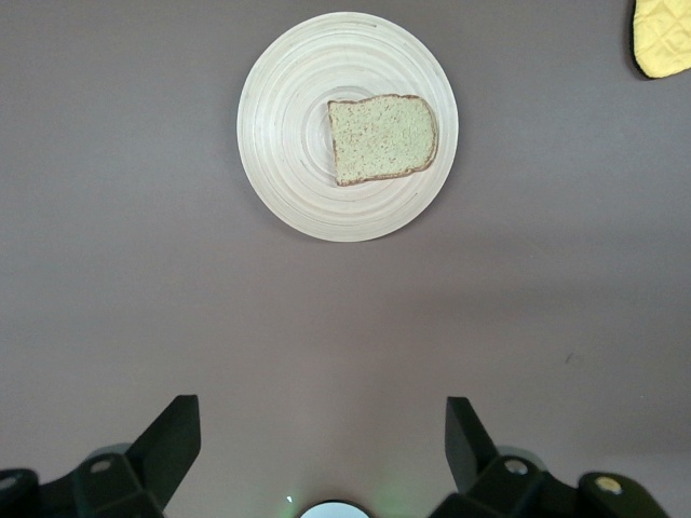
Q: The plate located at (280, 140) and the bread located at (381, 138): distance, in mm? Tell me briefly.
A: Straight line: 145 mm.
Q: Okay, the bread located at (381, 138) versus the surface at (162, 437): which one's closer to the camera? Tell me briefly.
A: The surface at (162, 437).
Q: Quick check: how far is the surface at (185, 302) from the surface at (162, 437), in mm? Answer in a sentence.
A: My estimate is 569 mm.
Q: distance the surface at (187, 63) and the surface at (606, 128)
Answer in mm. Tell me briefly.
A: 608 mm
